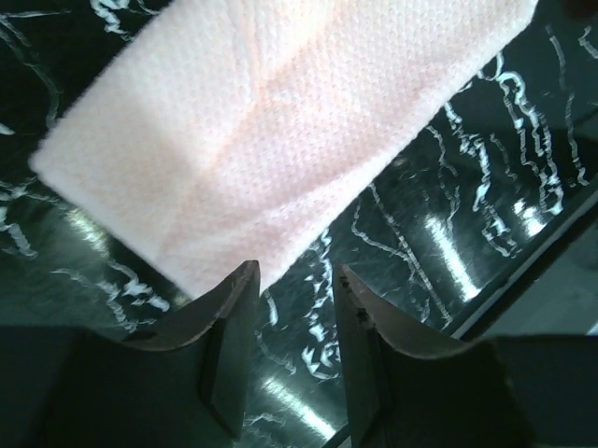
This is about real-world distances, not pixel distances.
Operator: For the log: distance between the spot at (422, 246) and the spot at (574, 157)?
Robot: 0.165 m.
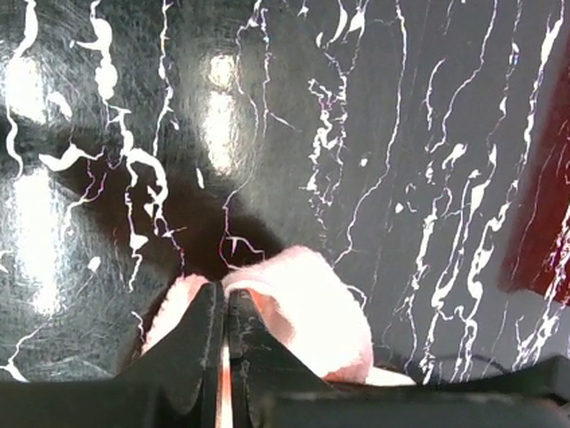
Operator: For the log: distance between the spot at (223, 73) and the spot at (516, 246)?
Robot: 0.315 m.
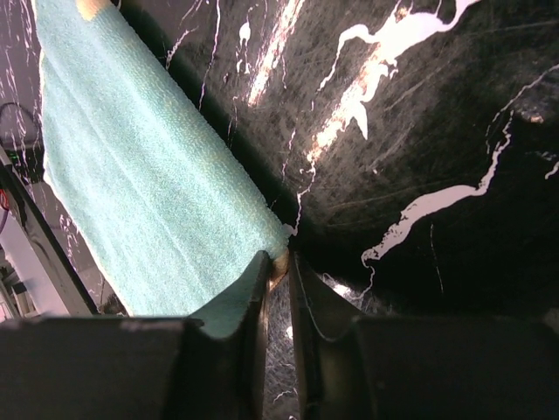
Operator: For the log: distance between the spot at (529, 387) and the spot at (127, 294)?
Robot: 0.314 m.
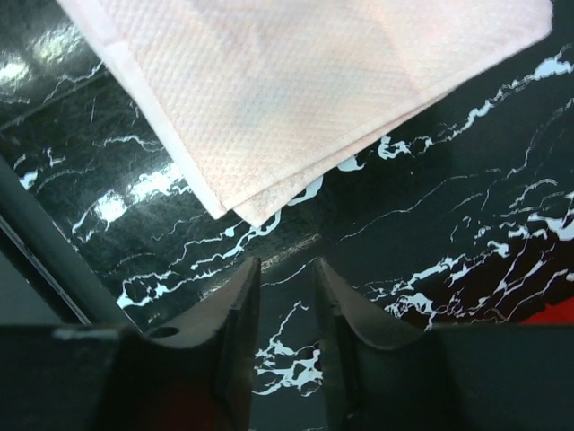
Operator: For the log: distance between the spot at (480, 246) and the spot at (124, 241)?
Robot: 0.273 m.
